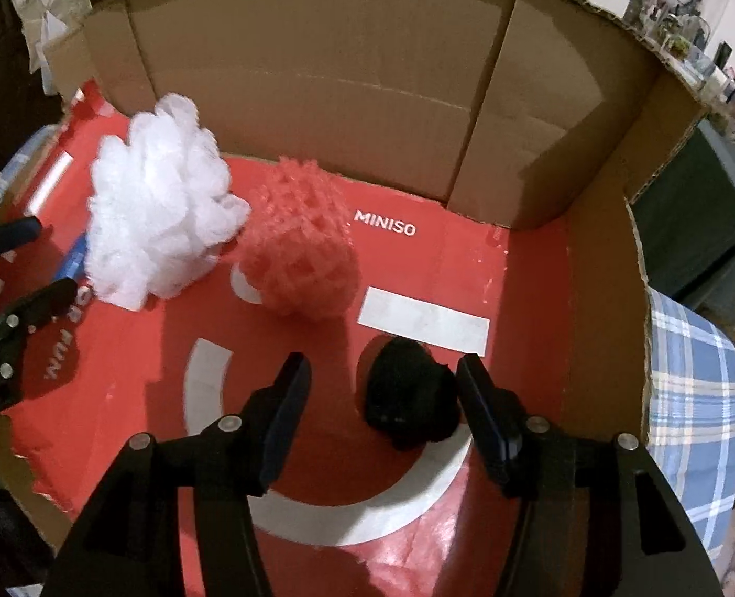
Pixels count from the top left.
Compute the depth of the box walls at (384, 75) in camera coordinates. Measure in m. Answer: Approx. 0.121 m
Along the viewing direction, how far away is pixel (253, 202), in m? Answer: Approx. 0.132 m
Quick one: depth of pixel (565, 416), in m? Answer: Approx. 0.108 m
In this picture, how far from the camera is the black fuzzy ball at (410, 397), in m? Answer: Approx. 0.117 m
